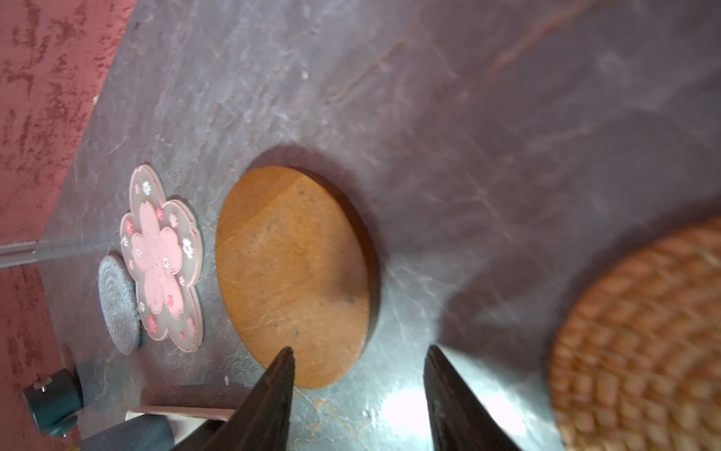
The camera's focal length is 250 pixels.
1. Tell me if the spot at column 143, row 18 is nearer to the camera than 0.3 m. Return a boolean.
True
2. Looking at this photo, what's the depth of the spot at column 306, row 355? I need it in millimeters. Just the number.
127
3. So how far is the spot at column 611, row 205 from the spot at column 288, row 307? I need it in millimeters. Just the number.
129
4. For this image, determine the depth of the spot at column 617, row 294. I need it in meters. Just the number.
0.070
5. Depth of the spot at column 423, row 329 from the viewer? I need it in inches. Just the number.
4.1
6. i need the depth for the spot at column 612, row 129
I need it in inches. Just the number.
2.7
